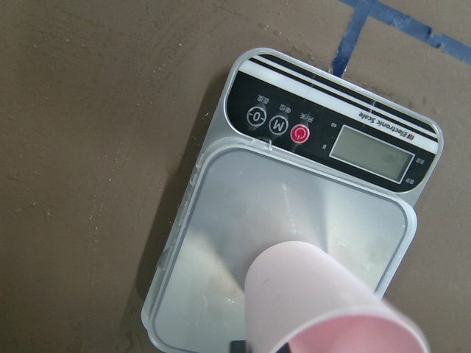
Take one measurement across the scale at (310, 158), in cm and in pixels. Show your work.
Real size ≈ 15.0 cm
Opposite edges: (187, 188), (396, 267)
Size in pixels = √((396 - 187)² + (267 - 188)²) = 223 px
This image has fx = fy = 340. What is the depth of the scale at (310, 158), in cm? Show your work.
Depth = focal length · real size / size in pixels = 340 · 15.0 / 223 = 22.9 cm
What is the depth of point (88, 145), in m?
0.219
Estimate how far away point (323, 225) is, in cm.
21.7
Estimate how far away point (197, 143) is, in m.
0.226
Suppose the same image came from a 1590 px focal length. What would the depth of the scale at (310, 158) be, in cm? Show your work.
Depth = focal length · real size / size in pixels = 1590 · 15.0 / 223 = 107.0 cm
